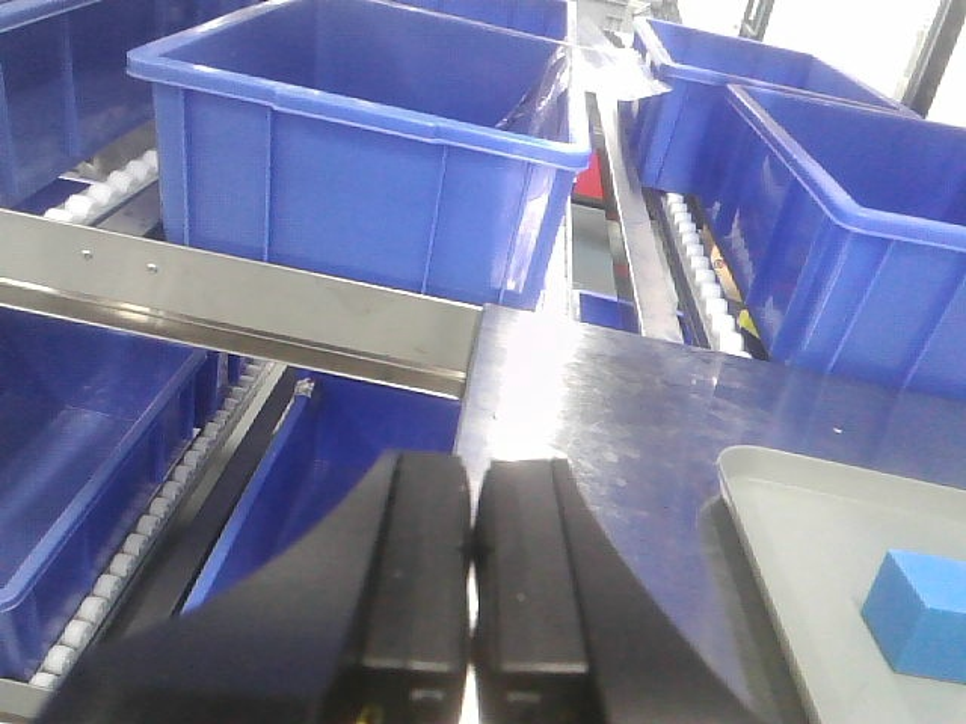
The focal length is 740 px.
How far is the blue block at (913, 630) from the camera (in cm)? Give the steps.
Real size ≈ 4.8 cm
Edges: (913, 552), (913, 674)
Size in pixels = 674 - 552 = 122 px
Depth = focal length * real size / size in pixels = 740 * 4.8 / 122 = 29.1 cm
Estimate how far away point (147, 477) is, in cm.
106.8
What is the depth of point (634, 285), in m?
0.70
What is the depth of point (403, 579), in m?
0.09
